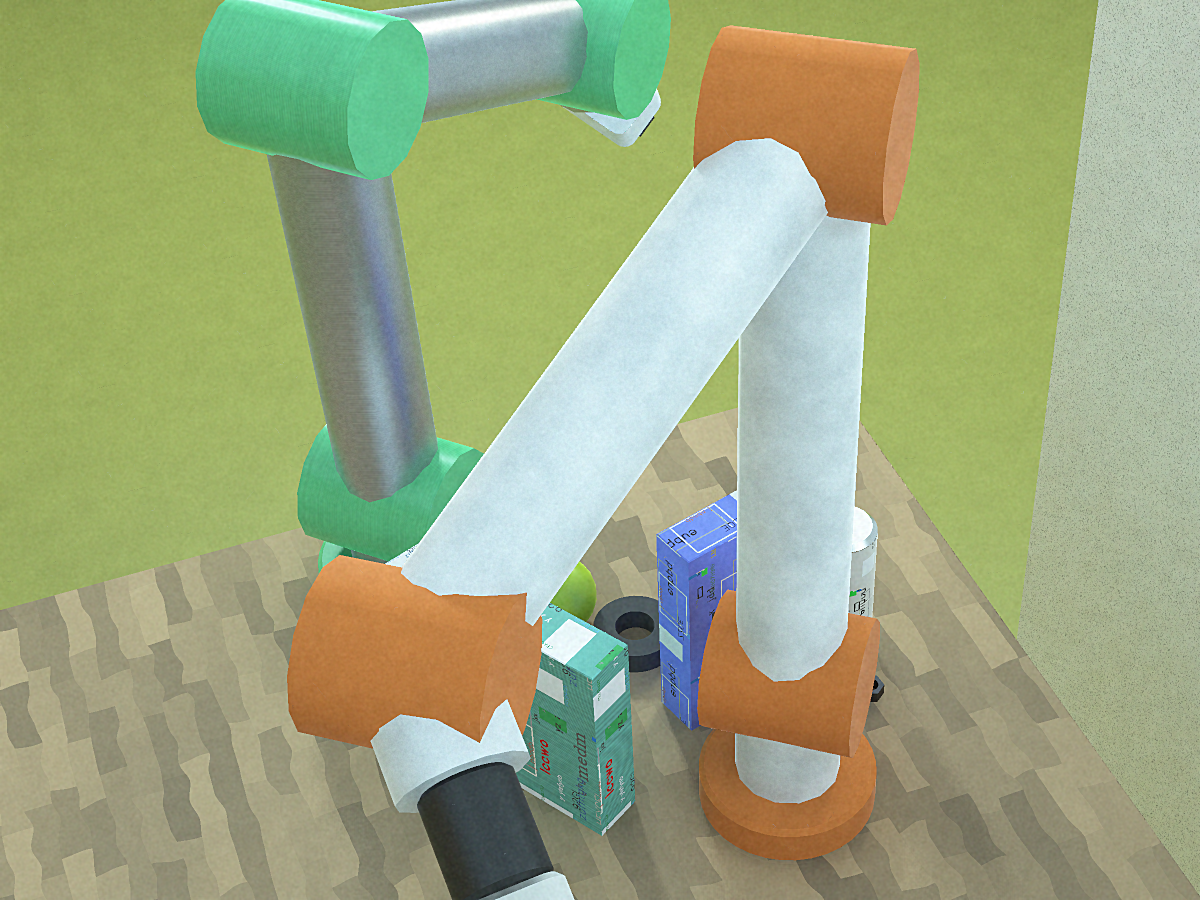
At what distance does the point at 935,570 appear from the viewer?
5.860ft

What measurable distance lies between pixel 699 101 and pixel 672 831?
621mm

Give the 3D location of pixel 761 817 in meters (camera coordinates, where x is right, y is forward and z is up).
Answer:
(0.117, 1.556, -0.267)

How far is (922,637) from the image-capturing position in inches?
68.11

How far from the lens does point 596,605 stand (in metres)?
1.772

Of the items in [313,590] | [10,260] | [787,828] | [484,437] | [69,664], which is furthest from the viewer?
[10,260]

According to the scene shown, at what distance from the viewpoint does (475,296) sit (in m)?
3.449

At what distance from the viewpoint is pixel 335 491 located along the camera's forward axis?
1.695 m

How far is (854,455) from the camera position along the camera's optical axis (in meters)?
1.379

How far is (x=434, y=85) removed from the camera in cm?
149.8

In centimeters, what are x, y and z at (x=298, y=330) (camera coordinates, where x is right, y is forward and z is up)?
(-47.8, 340.1, 19.0)

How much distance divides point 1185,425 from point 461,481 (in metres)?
0.643

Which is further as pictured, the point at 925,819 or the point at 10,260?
the point at 10,260

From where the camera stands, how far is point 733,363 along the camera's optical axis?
3295 mm

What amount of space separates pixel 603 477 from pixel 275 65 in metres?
0.419

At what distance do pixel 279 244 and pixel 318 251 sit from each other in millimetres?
2110

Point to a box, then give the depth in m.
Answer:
(580, 723), 1.521 m

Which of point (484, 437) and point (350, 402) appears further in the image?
point (484, 437)
